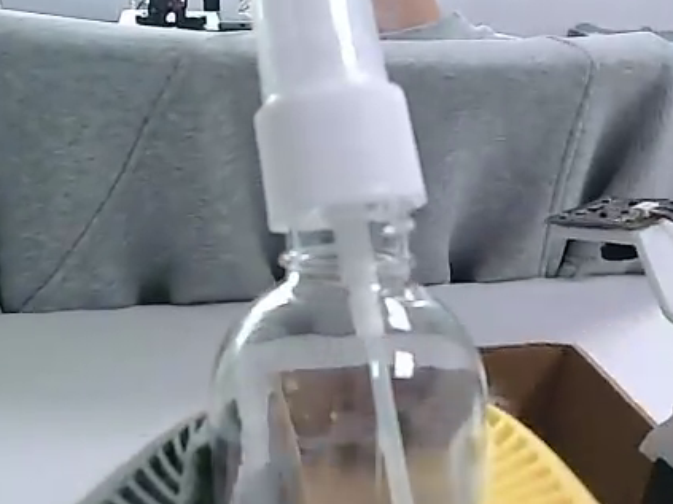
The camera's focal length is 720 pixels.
### What distance is the point at 201,54 from the camera at?
0.389 m.

### Is the point at 8,439 nearer to the point the photo was taken from than the point at 101,329? Return a boolean.
True

### Which is closer to where the photo was taken from, the point at 150,253 or the point at 42,479?
The point at 42,479.

### Check whether the distance from the camera to the point at 54,239 is below 0.2 m. Return a boolean.
False

### Estimate the distance from the camera to the point at 159,140.
0.414 m.

### How long would a straight line from the point at 159,140 to the point at 201,54 be?
0.056 m.

